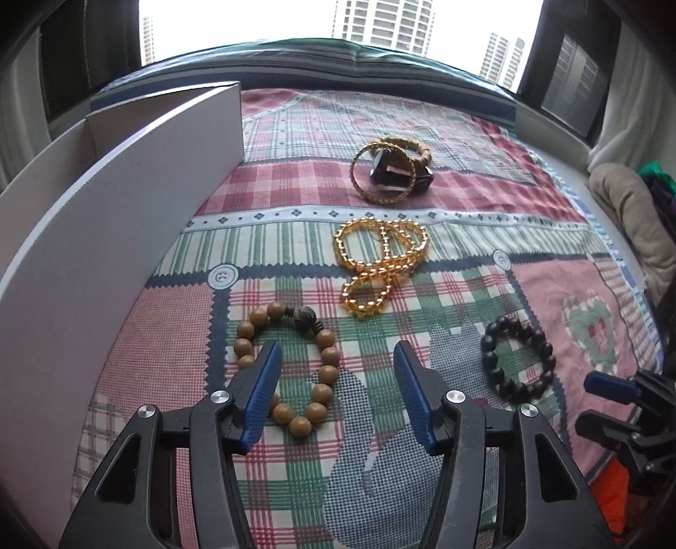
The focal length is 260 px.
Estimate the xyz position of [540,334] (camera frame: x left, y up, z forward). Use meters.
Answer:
(-0.165, -0.044, 0.159)

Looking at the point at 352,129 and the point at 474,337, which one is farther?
the point at 352,129

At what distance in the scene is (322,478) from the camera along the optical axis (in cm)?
10.5

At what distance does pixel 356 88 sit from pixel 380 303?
537 mm

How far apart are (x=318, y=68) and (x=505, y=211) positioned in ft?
1.576

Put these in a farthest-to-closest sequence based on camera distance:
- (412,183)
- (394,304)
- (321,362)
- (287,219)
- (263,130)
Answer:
1. (263,130)
2. (412,183)
3. (287,219)
4. (394,304)
5. (321,362)

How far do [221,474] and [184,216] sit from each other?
20.9 centimetres

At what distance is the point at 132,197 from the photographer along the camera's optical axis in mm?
126

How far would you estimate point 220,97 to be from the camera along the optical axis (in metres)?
0.179

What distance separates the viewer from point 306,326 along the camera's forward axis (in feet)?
0.510

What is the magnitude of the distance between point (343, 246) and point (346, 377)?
0.335ft

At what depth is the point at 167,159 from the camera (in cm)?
14.9

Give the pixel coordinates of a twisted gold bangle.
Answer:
(382,179)

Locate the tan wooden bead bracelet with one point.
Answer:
(292, 362)

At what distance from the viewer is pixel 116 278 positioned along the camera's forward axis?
0.420 ft

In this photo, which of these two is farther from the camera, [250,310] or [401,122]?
[401,122]

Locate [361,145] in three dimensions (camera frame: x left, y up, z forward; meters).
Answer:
(-0.034, 0.181, 0.319)

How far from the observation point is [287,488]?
0.325 feet

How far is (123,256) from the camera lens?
0.132m
